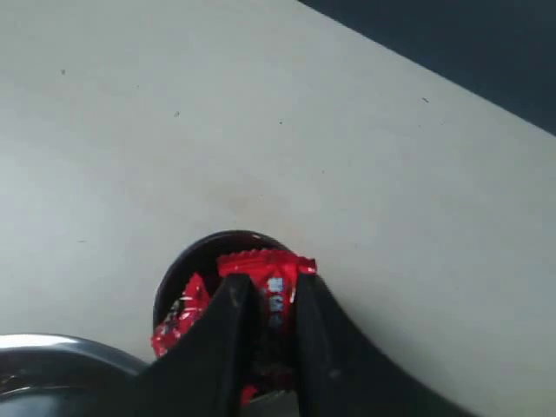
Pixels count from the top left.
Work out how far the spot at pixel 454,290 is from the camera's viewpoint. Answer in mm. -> around 250 mm
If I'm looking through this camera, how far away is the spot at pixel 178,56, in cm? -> around 31.4 cm
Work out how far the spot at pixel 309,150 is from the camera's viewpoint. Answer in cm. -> around 28.5 cm
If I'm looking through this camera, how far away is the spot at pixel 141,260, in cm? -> around 25.3 cm
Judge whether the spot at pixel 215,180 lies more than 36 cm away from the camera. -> no
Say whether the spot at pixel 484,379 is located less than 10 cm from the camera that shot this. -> no
